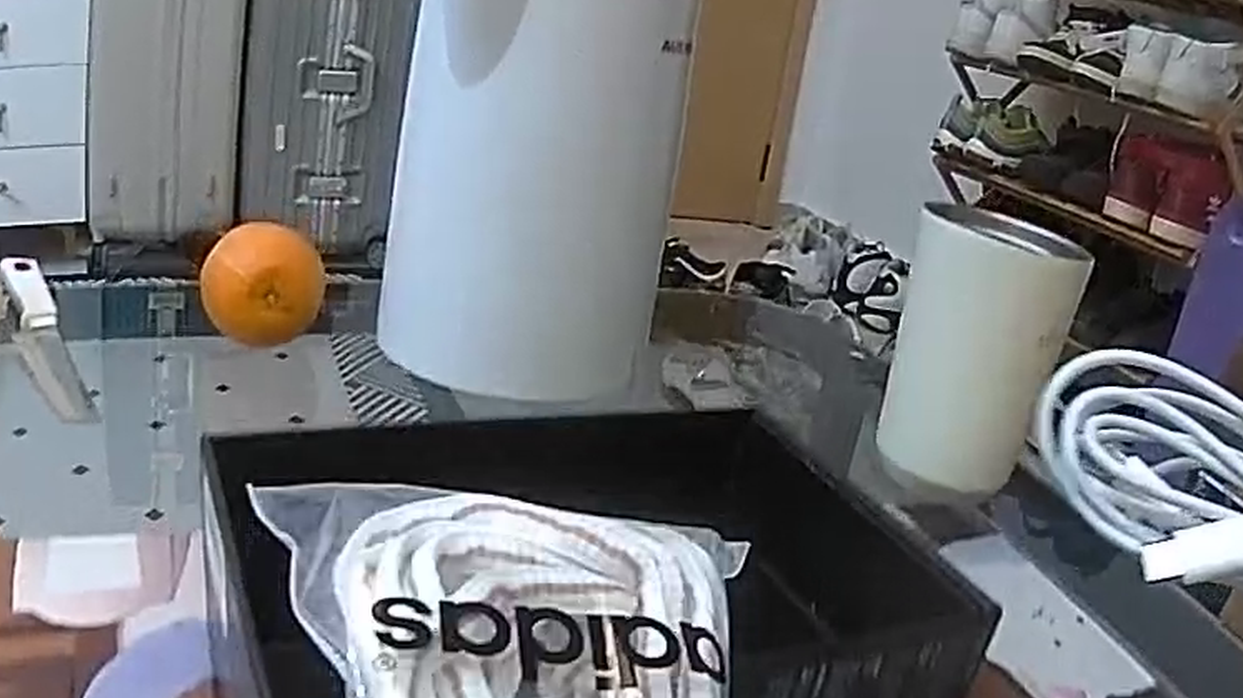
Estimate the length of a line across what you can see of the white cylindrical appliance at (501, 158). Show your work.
Physical size ~ 13.3 cm
Endpoints: (401, 144), (673, 184)
Size in the image = sqrt((673 - 401)**2 + (184 - 144)**2) = 275 px
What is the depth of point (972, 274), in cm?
40.5
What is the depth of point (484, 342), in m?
0.486
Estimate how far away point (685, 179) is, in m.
2.657
